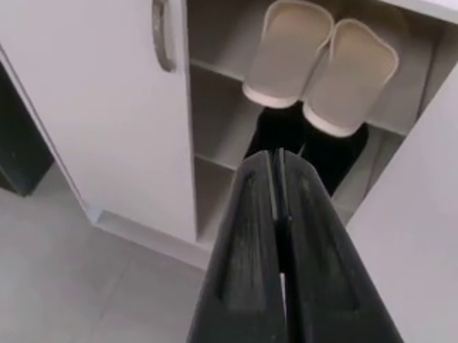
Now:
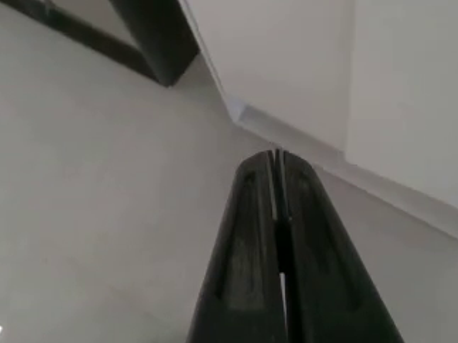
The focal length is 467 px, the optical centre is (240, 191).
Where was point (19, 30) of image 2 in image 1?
out of view
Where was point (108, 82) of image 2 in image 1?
out of view
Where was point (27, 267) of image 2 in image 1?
out of view
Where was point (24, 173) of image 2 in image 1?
out of view
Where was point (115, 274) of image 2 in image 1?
out of view
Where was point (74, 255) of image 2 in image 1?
out of view
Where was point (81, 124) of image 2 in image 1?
out of view
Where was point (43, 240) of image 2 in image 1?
out of view
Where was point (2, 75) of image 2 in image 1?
out of view
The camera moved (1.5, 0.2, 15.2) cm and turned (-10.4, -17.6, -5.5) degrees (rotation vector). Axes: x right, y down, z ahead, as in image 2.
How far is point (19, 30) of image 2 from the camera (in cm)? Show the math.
Same point in image 1: out of view, so can't triangulate
Estimated depth ≈ 115.9 cm
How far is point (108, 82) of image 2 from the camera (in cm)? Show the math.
Same point in image 1: out of view, so can't triangulate
Estimated depth ≈ 107.8 cm
